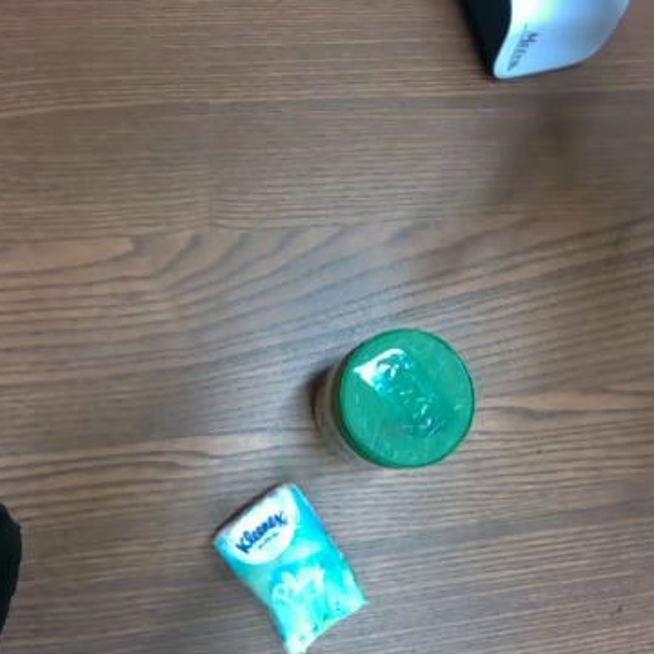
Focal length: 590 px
### If a loop walks image rows from top to bottom, which of the packet at [278, 551] or the jar does it hit first?
A. the jar B. the packet
A.

### Should a gripper that must stay clear of the jar avoid moving right from the packet at [278, 551], as seen by the camera?
A. no B. yes
B.

### Suppose the jar is dragged straight away from the packet at [278, 551]. Which way does it move in the camera's view, left or right?
A. left B. right
B.

